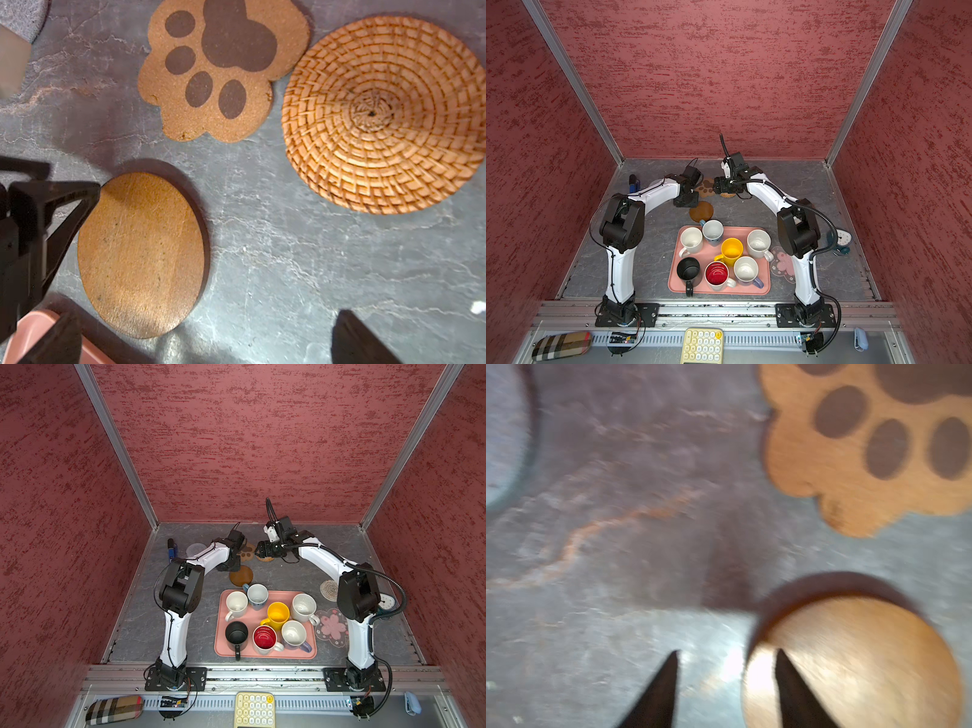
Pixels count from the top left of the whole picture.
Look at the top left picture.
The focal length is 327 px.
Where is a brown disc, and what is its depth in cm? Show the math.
Pixel: (140, 256)
Endpoints: (107, 325), (182, 185)
Apparent span = √((182 - 107)² + (325 - 185)²) = 159 px
Actual span ≈ 11.4 cm
Distance = focal length · actual span / apparent span = 327 · 11.4 / 159 = 23.4 cm
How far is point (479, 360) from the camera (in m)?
0.164
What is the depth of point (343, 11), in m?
0.204
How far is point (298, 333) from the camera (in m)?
0.199
